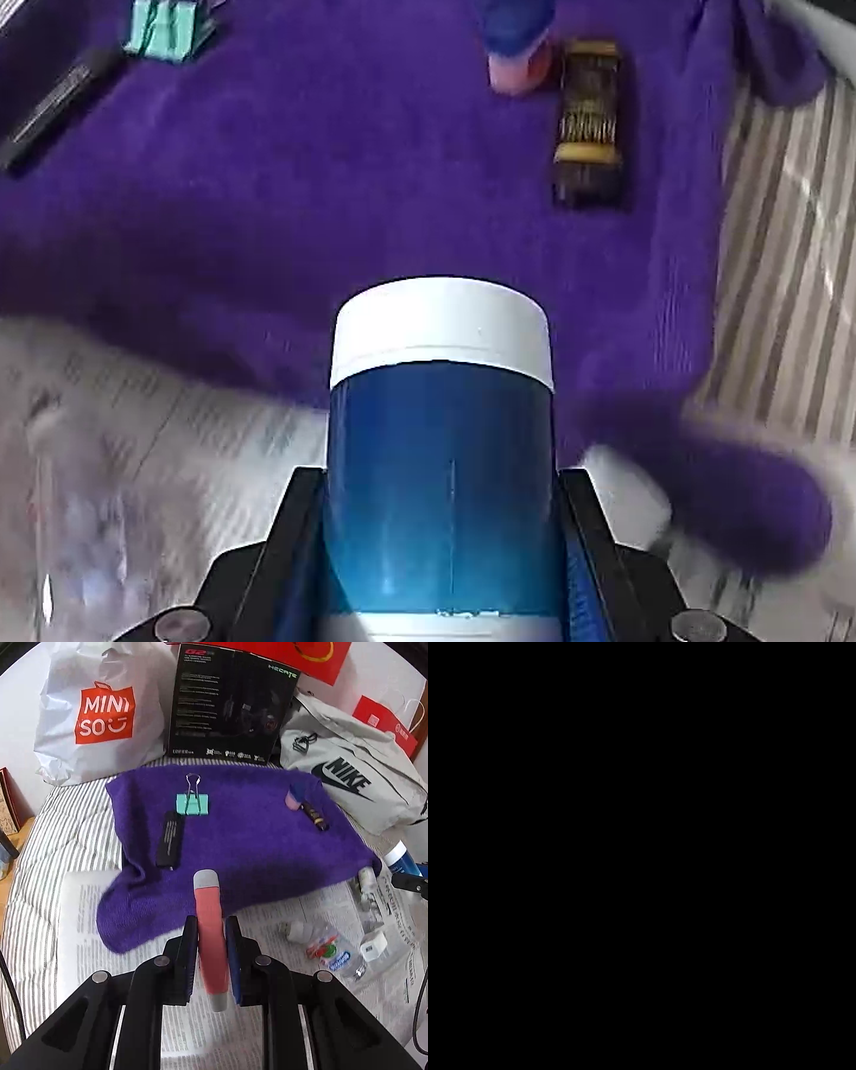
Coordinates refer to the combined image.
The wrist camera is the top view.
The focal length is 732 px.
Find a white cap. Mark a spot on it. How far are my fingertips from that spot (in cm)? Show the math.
Where the fingertips would meet: pixel (447, 505), depth ≈ 12.9 cm
White cap: pixel (441, 333), depth ≈ 10.2 cm
Ahead = object depth - fingertip depth = 10.2 - 12.9 = -2.7 cm
Right of the fingertips ≈ -0.1 cm
Down from the fingertips ≈ -3.3 cm
Straight-line distance = √(ahead² + right² + down²) = √((-2.7)² + (-0.1)² + (-3.3)²) = 4.3 cm
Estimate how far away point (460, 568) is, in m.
0.090
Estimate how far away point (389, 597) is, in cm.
9.0
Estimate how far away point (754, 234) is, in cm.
23.4
